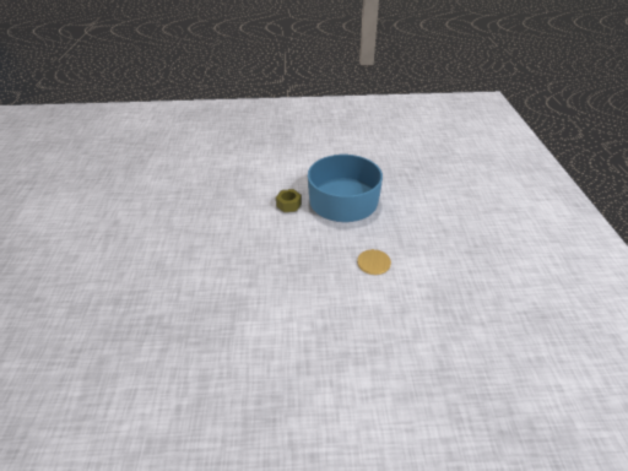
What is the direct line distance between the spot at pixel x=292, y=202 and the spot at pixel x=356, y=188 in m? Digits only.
0.05
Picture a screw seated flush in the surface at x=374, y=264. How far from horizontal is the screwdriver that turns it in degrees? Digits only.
90
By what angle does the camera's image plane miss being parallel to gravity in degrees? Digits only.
42
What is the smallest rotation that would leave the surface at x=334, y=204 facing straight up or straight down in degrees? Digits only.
88
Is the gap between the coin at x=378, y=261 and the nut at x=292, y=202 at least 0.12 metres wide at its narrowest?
No.
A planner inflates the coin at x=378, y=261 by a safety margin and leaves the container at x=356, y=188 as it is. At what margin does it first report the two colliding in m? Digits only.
0.03
